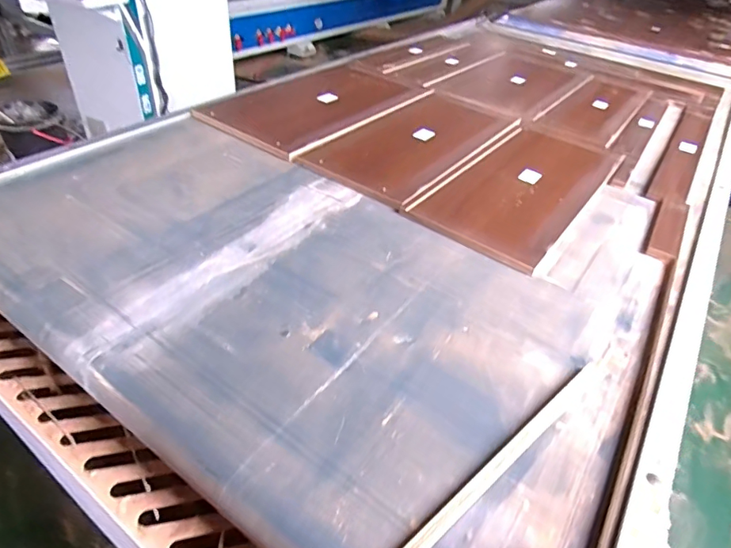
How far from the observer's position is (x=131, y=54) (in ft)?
7.54

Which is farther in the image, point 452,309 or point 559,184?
point 559,184

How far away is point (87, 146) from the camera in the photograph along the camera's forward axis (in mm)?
1203

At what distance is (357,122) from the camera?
1468 mm

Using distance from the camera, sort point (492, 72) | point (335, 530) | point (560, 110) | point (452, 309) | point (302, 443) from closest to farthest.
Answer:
point (335, 530)
point (302, 443)
point (452, 309)
point (560, 110)
point (492, 72)

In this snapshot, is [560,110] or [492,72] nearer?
[560,110]

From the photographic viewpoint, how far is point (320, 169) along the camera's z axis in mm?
1193

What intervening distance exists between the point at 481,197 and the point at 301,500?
0.80 m

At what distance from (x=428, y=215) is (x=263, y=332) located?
18.67 inches

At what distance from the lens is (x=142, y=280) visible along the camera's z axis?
84.2 cm

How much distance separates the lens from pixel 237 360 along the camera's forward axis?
729 millimetres

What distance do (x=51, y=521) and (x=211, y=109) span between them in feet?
4.60

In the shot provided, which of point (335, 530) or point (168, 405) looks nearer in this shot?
point (335, 530)

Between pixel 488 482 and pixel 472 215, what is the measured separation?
0.62 metres

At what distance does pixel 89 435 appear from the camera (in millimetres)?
759

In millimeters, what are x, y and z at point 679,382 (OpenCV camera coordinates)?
(495, 171, 750)

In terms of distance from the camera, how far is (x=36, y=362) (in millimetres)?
843

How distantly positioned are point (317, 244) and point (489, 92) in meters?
1.17

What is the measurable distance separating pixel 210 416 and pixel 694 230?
3.692 feet

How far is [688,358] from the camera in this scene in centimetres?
79.5

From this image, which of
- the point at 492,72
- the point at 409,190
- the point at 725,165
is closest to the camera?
the point at 409,190

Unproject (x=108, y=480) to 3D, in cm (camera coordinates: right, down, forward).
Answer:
(-38.2, 30.6, 70.5)

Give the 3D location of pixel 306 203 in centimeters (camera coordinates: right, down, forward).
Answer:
(-13.3, -15.8, 107.6)
